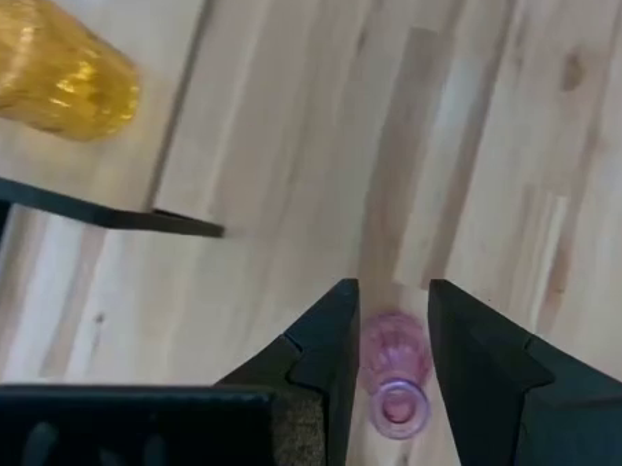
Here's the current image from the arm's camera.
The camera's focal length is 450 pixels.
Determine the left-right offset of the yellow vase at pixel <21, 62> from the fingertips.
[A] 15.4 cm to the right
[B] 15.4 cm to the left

B

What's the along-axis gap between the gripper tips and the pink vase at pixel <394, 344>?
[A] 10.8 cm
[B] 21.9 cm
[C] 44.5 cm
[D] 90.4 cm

B

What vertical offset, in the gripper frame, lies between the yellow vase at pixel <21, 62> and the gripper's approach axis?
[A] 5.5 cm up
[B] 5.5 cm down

A

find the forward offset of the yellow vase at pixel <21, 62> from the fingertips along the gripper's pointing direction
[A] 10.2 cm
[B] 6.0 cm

A

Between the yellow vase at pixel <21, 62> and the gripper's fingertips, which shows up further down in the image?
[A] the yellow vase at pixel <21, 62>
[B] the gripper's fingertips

B

